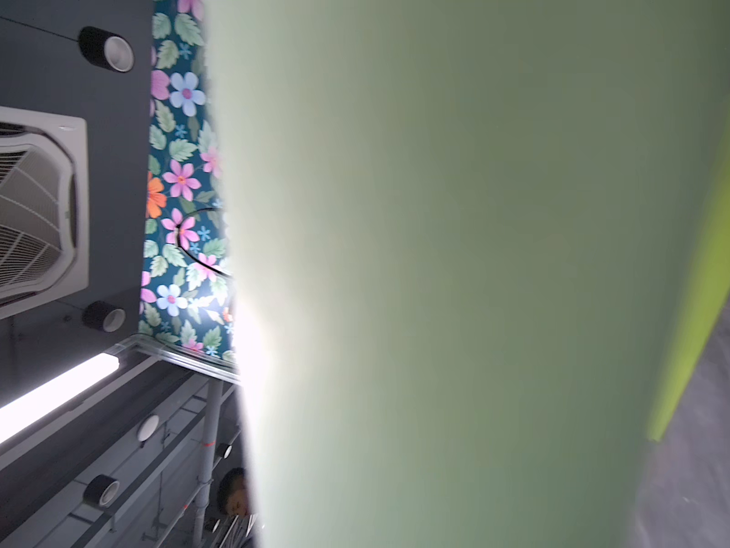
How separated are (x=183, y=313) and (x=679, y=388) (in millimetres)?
1023

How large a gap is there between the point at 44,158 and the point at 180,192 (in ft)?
4.903

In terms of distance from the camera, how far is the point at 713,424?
0.703 ft

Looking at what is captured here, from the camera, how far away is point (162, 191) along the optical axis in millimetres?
825

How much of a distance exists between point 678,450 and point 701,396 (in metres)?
0.045

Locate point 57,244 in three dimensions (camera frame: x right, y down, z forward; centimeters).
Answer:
(-176.8, -16.0, 190.7)

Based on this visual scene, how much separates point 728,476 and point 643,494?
0.076m

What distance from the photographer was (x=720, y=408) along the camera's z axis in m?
0.212

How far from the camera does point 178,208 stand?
32.72 inches

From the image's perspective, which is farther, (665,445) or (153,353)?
(153,353)

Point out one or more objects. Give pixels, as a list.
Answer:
- paper (455, 238)

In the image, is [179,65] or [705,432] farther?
[179,65]

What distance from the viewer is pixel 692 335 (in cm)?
24.5

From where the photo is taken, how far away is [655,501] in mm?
242

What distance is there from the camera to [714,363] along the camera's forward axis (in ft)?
0.732

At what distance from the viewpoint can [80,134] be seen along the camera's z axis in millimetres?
1798

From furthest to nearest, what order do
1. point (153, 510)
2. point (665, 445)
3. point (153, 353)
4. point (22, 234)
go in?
point (22, 234) > point (153, 353) > point (665, 445) > point (153, 510)

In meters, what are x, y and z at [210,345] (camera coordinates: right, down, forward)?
(-0.441, 0.191, 0.924)
